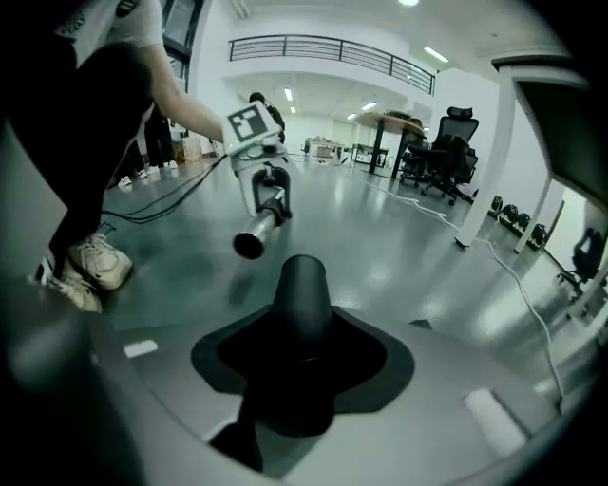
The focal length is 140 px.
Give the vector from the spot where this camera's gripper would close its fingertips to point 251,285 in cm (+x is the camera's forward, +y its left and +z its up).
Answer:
(11.1, 7.8, -2.1)

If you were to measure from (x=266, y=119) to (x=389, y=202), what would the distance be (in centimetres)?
70.8

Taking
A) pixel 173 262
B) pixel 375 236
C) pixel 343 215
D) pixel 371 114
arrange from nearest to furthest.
pixel 173 262
pixel 375 236
pixel 343 215
pixel 371 114

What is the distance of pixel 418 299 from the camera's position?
21.2cm

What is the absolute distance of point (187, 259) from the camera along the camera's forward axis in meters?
0.24

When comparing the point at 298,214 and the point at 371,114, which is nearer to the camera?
the point at 298,214

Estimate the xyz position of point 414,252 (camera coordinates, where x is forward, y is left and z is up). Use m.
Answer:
(0.330, -0.296, -0.037)

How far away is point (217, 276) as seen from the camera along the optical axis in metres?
0.22

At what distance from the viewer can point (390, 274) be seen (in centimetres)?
26.2

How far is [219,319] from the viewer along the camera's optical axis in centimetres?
16.3

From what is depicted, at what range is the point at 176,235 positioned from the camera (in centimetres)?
29.4

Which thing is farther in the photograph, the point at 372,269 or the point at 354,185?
the point at 354,185

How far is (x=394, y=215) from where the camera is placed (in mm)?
532

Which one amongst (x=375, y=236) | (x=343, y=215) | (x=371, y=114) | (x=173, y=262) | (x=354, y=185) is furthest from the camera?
(x=371, y=114)

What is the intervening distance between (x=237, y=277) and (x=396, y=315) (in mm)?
267

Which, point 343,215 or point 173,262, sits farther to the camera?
point 343,215

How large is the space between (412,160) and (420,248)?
270.6cm

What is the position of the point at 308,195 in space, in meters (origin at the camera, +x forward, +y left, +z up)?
(0.620, -0.018, 0.195)

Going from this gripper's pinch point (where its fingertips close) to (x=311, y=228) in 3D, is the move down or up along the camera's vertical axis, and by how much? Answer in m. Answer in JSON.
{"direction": "up", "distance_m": 0.082}

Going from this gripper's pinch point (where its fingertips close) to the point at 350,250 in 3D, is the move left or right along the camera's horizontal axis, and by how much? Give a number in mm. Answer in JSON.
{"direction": "right", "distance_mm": 111}

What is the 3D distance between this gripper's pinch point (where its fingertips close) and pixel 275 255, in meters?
0.18

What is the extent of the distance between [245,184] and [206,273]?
0.559 ft

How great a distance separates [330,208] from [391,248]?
0.26 m

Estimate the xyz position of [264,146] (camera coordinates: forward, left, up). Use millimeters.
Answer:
(208, 65, 151)

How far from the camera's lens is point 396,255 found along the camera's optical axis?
31.5 centimetres

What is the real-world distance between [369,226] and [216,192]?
634 millimetres

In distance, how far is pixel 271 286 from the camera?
8.64 inches
